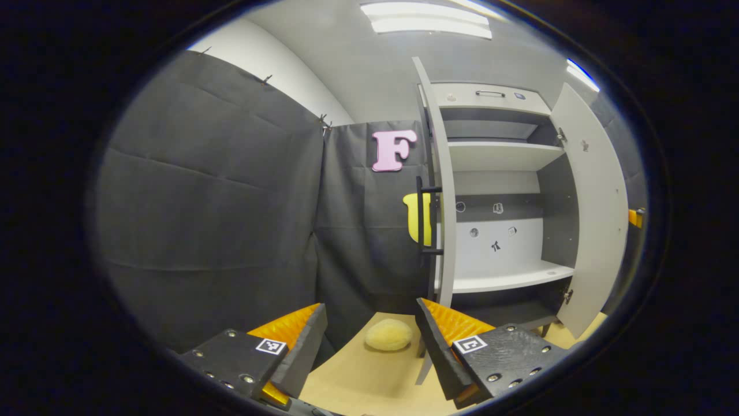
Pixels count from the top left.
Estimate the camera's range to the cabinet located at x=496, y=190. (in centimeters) I'd say 66.2 cm.
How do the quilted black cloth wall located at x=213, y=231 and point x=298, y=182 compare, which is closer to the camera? Looks like the quilted black cloth wall located at x=213, y=231.
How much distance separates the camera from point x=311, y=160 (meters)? Around 1.135 m.
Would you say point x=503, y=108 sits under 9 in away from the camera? no
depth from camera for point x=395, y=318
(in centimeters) The camera is 86.5 cm from point x=395, y=318.
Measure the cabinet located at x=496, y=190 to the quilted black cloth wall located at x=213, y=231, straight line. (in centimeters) roughly 118.2 cm
